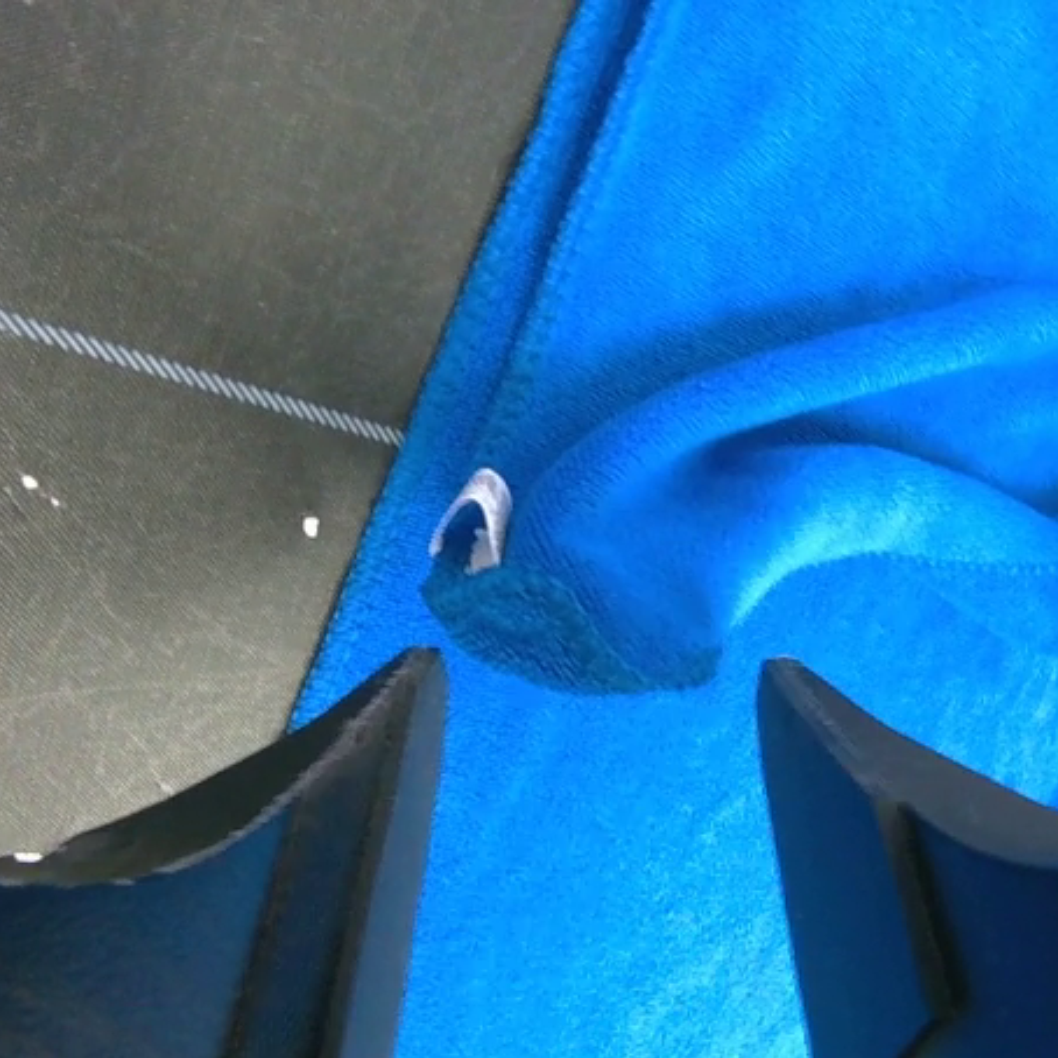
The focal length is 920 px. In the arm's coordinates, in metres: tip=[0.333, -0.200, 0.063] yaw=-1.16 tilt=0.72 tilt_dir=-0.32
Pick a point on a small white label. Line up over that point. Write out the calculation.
Small white label: at (485, 490)
Spot straight below the gripper: (599, 676)
Gap right in the image ≈ -0.008 m
Gap up in the image ≈ 0.026 m
Image right, in the arm's axes = (cos(yaw), sin(yaw)) = (cos(-1.16), sin(-1.16)) = (0.399, -0.917)
Image up, in the arm's axes = (-sin(yaw), cos(yaw)) = (0.917, 0.399)
Move = gap right · image right + gap up · image up = -0.008 · (0.399, -0.917) + 0.026 · (0.917, 0.399) = (0.021, 0.018) m
Target = tip + move = (0.333, -0.200) + (0.021, 0.018) = (0.354, -0.182) m
Length of the move = √(0.021² + 0.018²) = 0.028 m
Already lined up (within 0.02 m)? 0.028 ≥ 0.02, so no
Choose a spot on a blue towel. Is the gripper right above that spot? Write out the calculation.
Blue towel: at (842, 292)
Spot straight below the gripper: (599, 676)
Gap right in the image ≈ 0.084 m
Gap up in the image ≈ 0.055 m
Image right, in the arm's axes = (cos(yaw), sin(yaw)) = (cos(-1.16), sin(-1.16)) = (0.399, -0.917)
Image up, in the arm's axes = (-sin(yaw), cos(yaw)) = (0.917, 0.399)
Move = gap right · image right + gap up · image up = 0.084 · (0.399, -0.917) + 0.055 · (0.917, 0.399) = (0.084, -0.055) m
Target = tip + move = (0.333, -0.200) + (0.084, -0.055) = (0.417, -0.255) m
Length of the move = √(0.084² + (-0.055)²) = 0.100 m
Lined up (within 0.02 m)? 0.100 ≥ 0.02, so no
